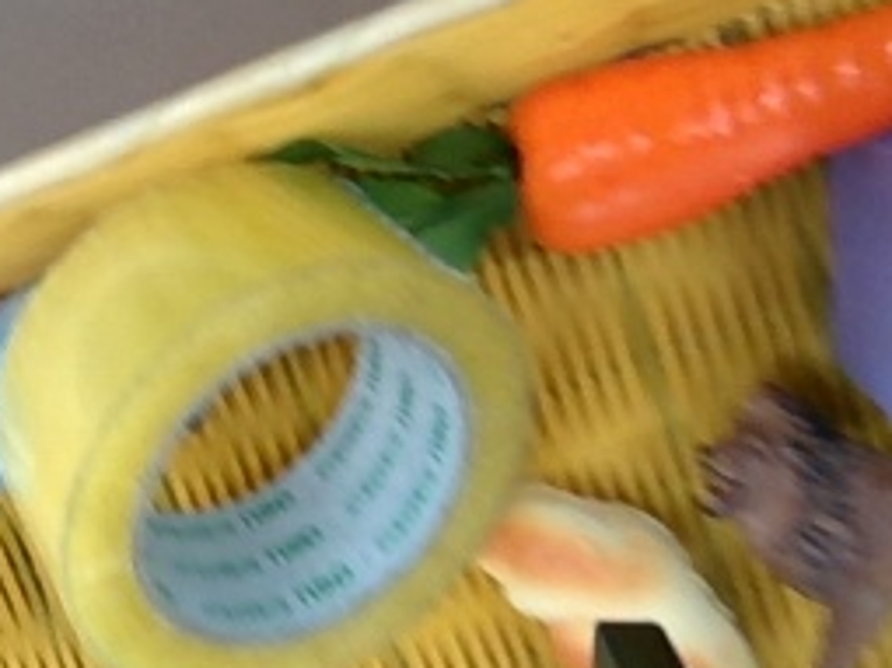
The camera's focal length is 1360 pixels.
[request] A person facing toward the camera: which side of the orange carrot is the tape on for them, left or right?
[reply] right
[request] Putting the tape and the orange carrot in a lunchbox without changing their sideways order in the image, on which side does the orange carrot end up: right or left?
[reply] right
